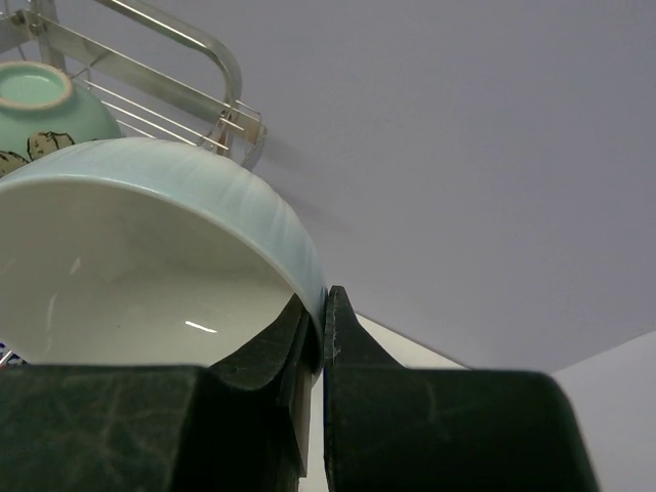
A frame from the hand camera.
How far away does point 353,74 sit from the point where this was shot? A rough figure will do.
About 42 cm
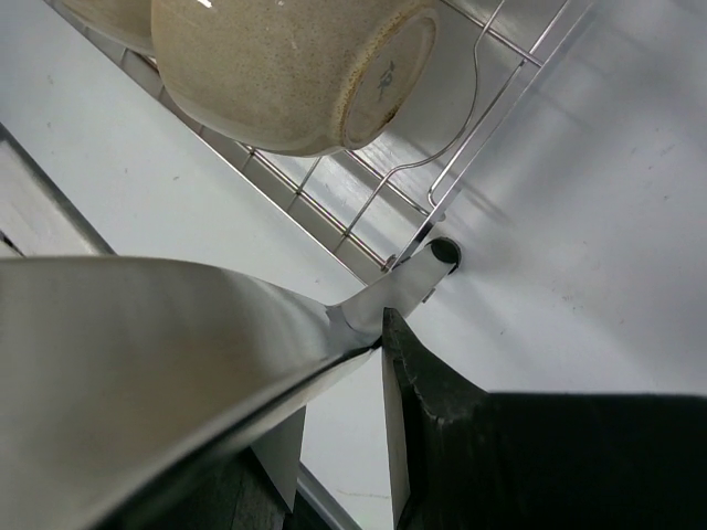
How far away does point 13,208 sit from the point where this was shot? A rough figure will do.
About 44 cm
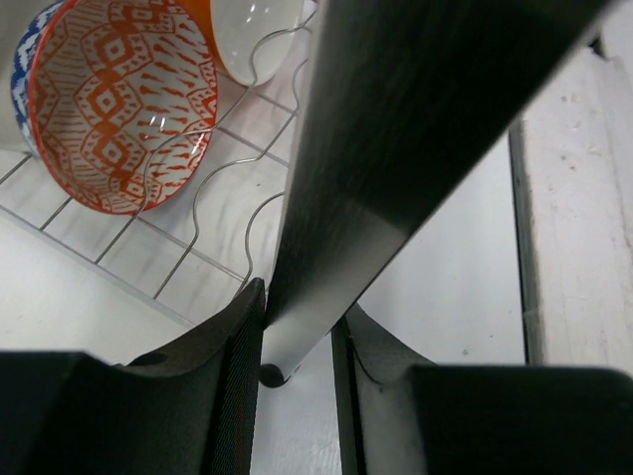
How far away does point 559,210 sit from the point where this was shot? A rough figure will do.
About 33 cm
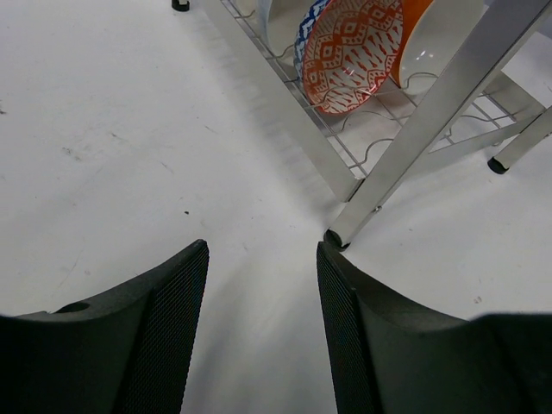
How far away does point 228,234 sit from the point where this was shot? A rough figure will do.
About 28 cm
